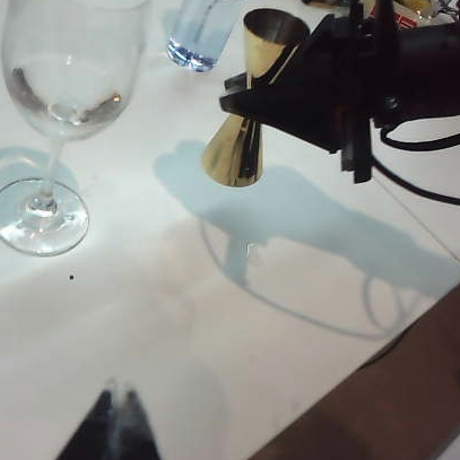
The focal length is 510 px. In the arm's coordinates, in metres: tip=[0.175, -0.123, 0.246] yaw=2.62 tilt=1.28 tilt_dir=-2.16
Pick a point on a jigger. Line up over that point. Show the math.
Jigger: at (235, 154)
Spot straight below the gripper: below the image
Error right in the image ≈ 0.097 m
Error up in the image ≈ 0.268 m
Image right, in the arm's axes = (cos(yaw), sin(yaw)) = (cos(2.62), sin(2.62)) = (-0.867, 0.498)
Image up, in the arm's axes = (-sin(yaw), cos(yaw)) = (-0.498, -0.867)
Move = error right · image right + error up · image up = 0.097 · (-0.867, 0.498) + 0.268 · (-0.498, -0.867) = (-0.218, -0.184) m
New position = tip + move = (0.175, -0.123) + (-0.218, -0.184) = (-0.043, -0.307) m
Distance to move = √((-0.218)² + (-0.184)²) = 0.285 m
Lined up to begin with (within 0.02 m)? 0.285 ≥ 0.02, so no
